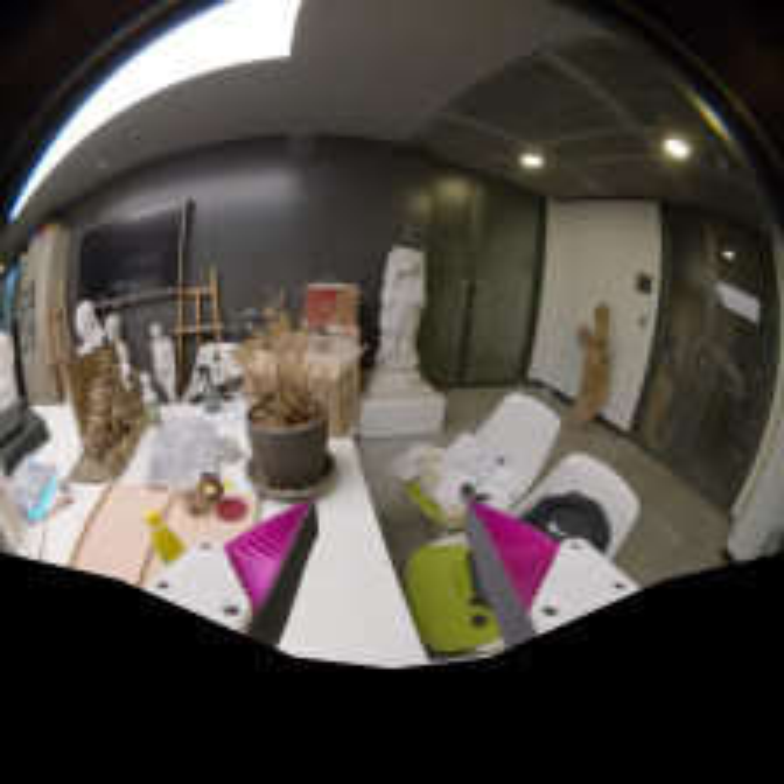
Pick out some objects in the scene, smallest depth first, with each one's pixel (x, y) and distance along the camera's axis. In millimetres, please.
1. yellow bottle: [166, 544]; 354 mm
2. potted dried plant: [288, 421]; 759 mm
3. green chair: [442, 603]; 770 mm
4. black bag: [572, 516]; 781 mm
5. white chair: [582, 474]; 868 mm
6. white chair: [523, 428]; 1323 mm
7. white statue: [162, 351]; 2067 mm
8. wooden easel: [197, 330]; 2287 mm
9. white statue: [404, 267]; 2288 mm
10. wooden statue: [593, 390]; 2808 mm

